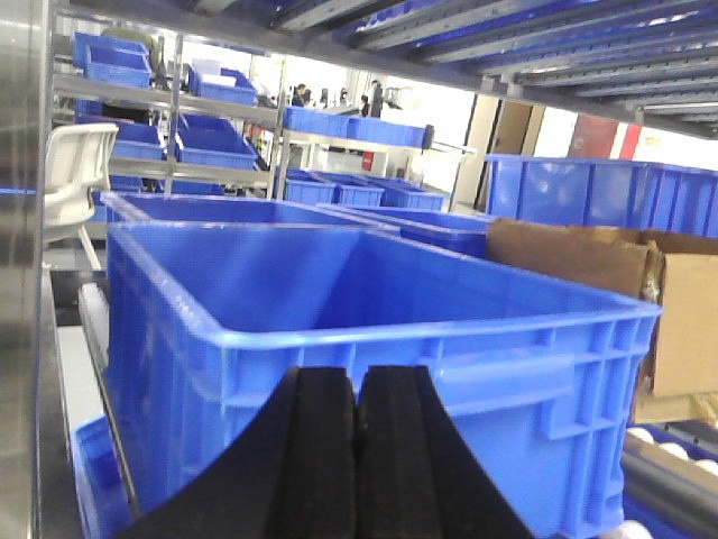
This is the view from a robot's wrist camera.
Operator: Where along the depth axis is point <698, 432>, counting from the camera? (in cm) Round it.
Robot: 66
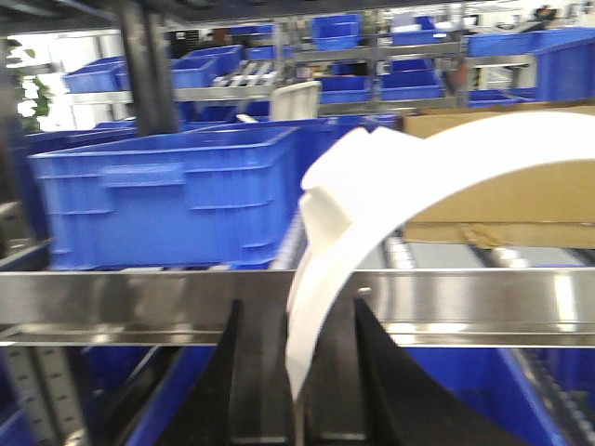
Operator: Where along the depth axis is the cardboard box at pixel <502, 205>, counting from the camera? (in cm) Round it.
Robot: 66
